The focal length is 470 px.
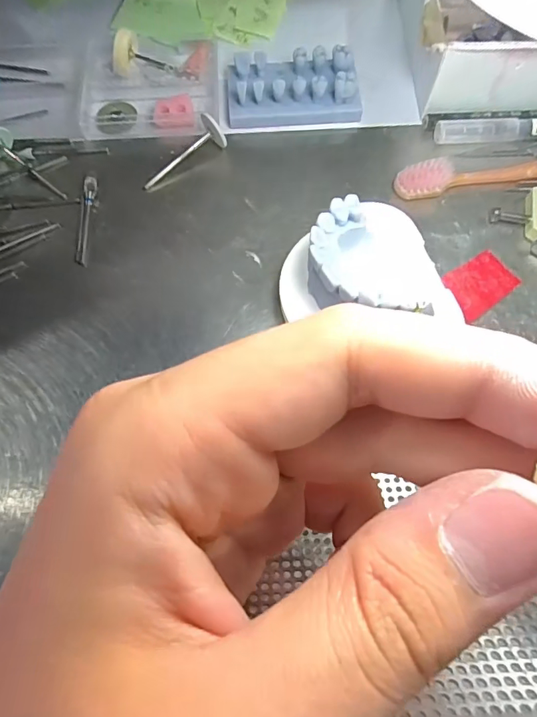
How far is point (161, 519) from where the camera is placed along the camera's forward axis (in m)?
0.072

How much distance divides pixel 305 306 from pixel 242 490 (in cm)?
12.2

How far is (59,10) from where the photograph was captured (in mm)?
281

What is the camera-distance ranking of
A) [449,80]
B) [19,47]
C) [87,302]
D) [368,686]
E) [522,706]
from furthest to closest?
[19,47], [449,80], [87,302], [522,706], [368,686]

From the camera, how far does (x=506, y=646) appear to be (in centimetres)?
12.3

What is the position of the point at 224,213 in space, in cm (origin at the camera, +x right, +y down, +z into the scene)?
(-2.1, -7.0, 22.5)

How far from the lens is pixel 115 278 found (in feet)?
0.696

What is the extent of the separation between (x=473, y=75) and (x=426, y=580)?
0.242m

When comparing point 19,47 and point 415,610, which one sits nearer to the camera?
point 415,610

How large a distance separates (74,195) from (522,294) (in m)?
0.217

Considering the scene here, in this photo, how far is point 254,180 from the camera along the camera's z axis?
0.232 m

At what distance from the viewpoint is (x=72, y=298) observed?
0.208 m

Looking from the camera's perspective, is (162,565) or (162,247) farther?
(162,247)

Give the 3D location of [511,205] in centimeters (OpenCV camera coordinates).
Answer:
(11.8, -7.4, 22.7)

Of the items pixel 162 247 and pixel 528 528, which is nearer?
pixel 528 528

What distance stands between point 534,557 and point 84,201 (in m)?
0.230

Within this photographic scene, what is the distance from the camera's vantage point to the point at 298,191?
0.230 meters

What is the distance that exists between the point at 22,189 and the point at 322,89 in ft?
0.525

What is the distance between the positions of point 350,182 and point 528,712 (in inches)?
8.32

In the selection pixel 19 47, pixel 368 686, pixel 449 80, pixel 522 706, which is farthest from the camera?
pixel 19 47

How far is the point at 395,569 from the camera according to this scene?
0.071m

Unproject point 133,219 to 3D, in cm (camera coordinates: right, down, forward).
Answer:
(-6.5, -6.7, 22.5)

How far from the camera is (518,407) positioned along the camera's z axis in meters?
0.071
